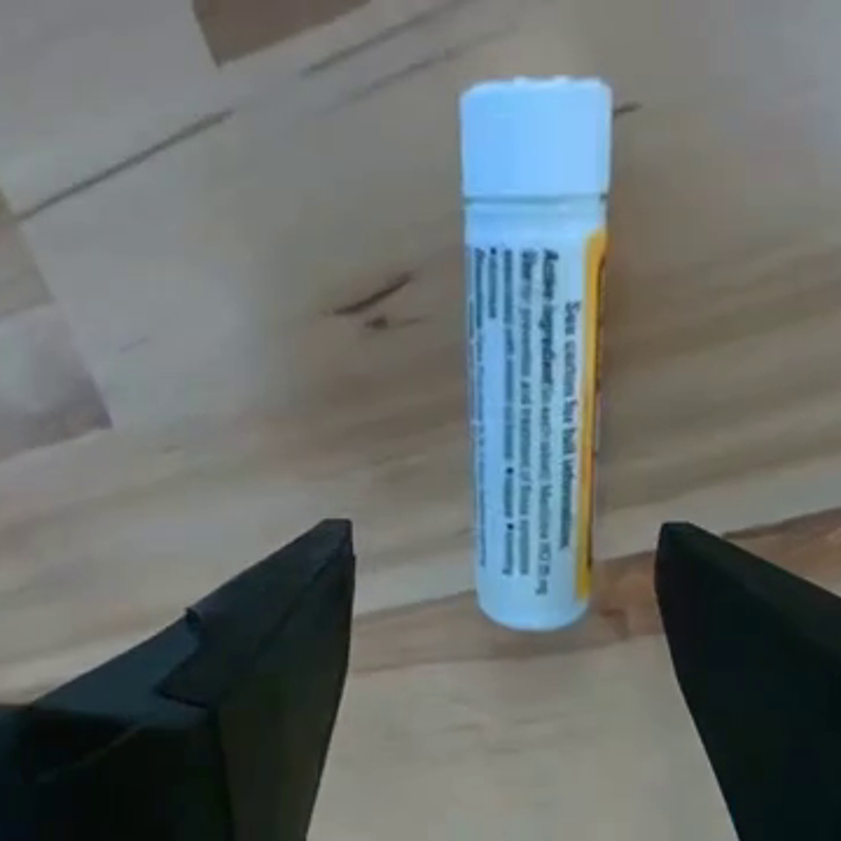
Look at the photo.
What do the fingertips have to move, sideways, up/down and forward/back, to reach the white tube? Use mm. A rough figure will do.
0 mm right; 31 mm up; 2 mm back
